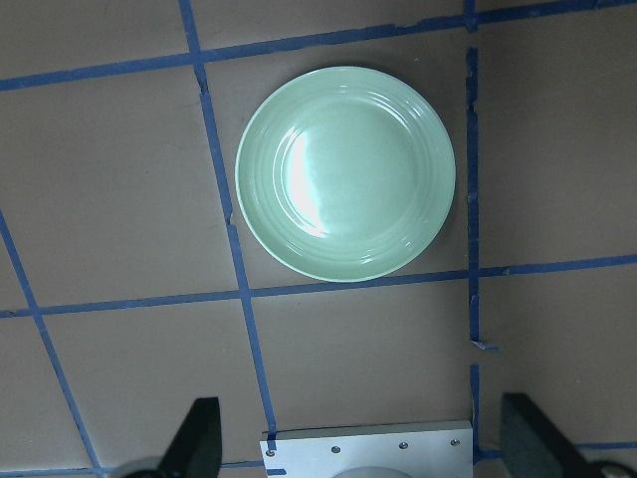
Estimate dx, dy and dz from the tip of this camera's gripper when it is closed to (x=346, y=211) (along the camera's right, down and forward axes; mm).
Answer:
(12, -84, 290)

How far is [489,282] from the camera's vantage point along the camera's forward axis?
1.557ft

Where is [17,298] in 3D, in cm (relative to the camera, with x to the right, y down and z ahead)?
(-34.1, 6.7, 51.2)

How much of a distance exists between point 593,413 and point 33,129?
670 mm

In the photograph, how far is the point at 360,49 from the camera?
399 millimetres

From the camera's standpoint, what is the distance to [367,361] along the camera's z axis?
1.701 ft

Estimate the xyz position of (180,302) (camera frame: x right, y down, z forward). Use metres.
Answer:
(-0.155, 0.070, 0.503)

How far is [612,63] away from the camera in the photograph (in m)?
0.392

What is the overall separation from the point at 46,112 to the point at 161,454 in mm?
428

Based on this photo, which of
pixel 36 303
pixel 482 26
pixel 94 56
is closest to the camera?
pixel 482 26

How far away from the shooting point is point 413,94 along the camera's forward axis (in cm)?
40.0

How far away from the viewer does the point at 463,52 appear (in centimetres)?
39.6

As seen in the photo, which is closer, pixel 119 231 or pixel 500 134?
pixel 500 134

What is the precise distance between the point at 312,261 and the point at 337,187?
0.080 m

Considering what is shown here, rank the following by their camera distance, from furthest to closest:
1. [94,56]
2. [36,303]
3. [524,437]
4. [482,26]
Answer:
[36,303] → [94,56] → [482,26] → [524,437]

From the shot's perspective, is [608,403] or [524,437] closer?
[524,437]

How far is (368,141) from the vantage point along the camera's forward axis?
0.424 m

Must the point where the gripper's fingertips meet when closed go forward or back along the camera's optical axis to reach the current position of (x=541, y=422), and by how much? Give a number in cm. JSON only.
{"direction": "back", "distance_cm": 3.6}

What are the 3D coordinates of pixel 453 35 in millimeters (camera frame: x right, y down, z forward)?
(111, -172, 391)

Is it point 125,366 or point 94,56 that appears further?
point 125,366

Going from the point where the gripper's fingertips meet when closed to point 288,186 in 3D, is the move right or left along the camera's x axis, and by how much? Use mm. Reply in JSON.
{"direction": "left", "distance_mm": 45}

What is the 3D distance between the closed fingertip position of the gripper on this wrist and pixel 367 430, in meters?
0.424

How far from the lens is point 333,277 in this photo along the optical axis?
0.467 meters

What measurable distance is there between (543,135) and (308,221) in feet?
0.761

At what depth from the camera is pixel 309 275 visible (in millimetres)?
467

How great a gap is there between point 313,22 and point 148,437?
0.516 meters

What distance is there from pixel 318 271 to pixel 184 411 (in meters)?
0.258
